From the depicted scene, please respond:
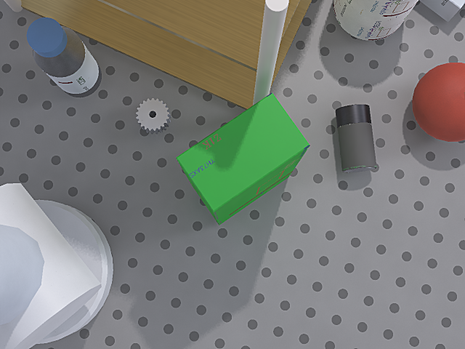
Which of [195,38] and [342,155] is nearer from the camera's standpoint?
[195,38]

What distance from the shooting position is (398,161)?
2.068 feet

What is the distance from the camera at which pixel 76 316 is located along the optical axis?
1.894ft

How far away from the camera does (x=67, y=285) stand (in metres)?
0.49

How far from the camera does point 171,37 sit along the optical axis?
641mm

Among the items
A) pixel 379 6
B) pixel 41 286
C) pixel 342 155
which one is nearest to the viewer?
pixel 41 286

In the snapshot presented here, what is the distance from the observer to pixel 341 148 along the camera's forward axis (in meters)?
0.61

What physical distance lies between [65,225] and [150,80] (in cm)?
16.8

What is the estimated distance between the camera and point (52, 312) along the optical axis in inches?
18.62

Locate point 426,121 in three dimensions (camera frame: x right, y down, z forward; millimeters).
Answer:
(180, -49, 589)

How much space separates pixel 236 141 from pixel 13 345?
22.4 centimetres

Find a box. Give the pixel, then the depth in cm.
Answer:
(244, 158), 44.7 cm

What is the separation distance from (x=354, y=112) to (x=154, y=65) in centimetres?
20.3

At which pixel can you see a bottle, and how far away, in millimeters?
[64, 57], 543 millimeters

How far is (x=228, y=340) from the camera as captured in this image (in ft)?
2.00

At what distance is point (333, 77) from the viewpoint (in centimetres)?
64.2

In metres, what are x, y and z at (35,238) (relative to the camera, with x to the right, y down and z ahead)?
(-0.153, 0.049, 0.495)

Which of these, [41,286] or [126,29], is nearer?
[41,286]

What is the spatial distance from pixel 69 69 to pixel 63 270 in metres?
0.18
